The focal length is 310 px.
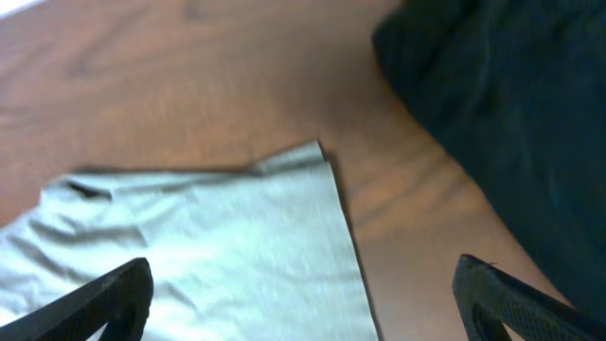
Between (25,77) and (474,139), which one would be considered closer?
(474,139)

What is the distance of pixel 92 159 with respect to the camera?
297 millimetres

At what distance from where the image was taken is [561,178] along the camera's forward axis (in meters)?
0.222

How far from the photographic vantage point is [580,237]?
0.214 metres

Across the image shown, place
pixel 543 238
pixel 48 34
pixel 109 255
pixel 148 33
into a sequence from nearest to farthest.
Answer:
pixel 543 238
pixel 109 255
pixel 148 33
pixel 48 34

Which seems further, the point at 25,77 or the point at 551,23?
the point at 25,77

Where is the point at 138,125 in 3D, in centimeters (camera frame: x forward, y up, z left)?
(29.4, 4.2, 15.5)

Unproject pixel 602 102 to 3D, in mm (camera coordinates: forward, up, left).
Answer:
(213, 46, -212)

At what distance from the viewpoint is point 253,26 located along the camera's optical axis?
288 millimetres

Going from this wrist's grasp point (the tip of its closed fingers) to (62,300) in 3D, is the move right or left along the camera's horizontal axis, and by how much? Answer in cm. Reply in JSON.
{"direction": "left", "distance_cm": 5.4}

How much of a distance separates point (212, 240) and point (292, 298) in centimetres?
8.3

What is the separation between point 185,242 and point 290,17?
0.225m

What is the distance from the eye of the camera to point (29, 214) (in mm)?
298

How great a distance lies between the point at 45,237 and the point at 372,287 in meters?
0.305

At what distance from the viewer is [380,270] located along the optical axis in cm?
23.9

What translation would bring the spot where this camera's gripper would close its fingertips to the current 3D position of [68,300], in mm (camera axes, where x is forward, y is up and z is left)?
(-26, 5, 52)

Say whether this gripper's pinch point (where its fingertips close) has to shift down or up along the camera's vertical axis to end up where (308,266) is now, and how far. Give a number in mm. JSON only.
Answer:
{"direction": "down", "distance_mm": 44}

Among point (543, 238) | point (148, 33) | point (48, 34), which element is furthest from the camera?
point (48, 34)

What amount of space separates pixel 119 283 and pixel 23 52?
0.387 meters

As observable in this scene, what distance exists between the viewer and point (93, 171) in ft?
0.967

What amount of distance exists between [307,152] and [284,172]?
1.01 inches

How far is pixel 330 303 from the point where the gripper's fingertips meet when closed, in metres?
0.164

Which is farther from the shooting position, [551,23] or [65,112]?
[65,112]

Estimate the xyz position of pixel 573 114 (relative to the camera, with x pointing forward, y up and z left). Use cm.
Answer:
(21.8, 3.9, -19.6)

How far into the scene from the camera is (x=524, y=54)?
0.227 metres

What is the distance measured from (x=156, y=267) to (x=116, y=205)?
0.071m

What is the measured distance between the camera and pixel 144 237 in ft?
0.903
